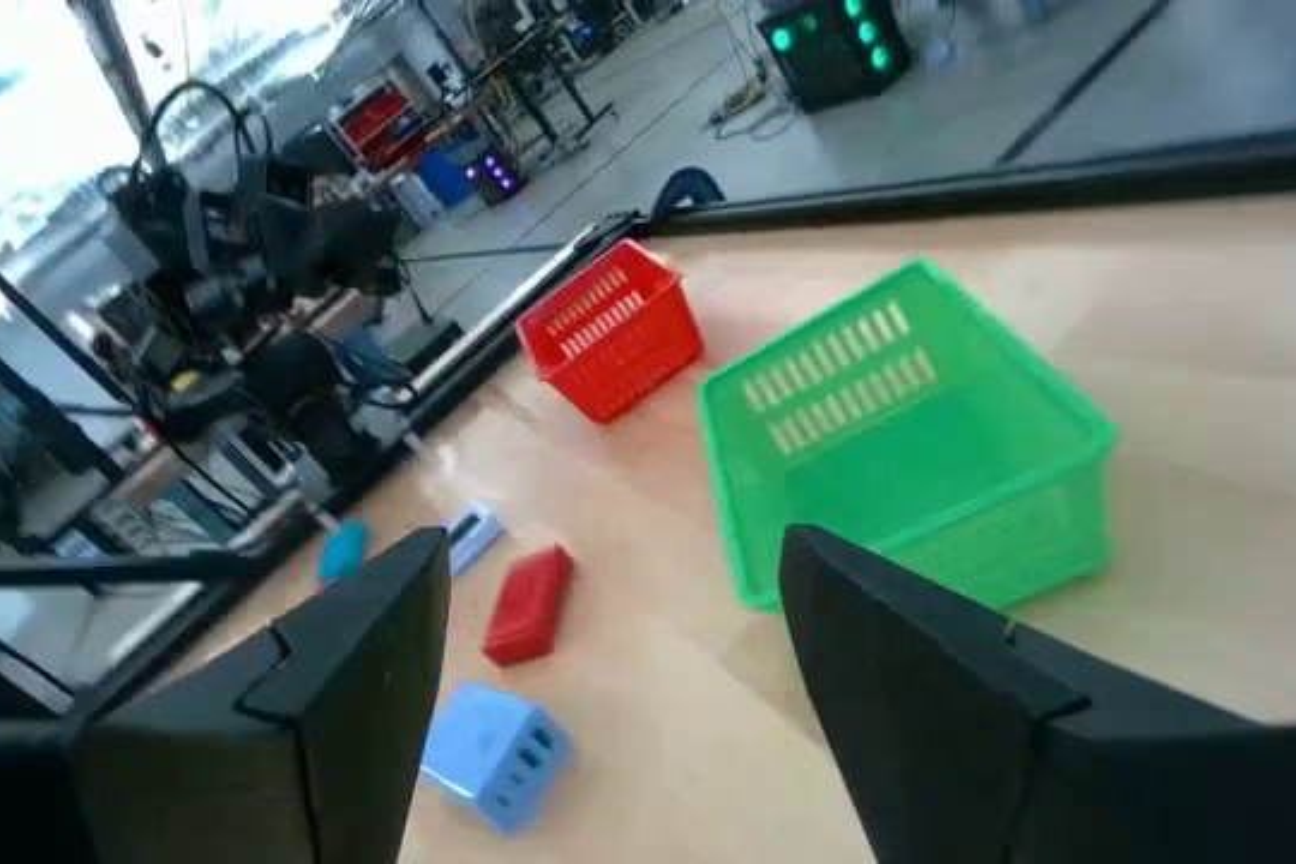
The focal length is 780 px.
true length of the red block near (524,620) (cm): 6.4
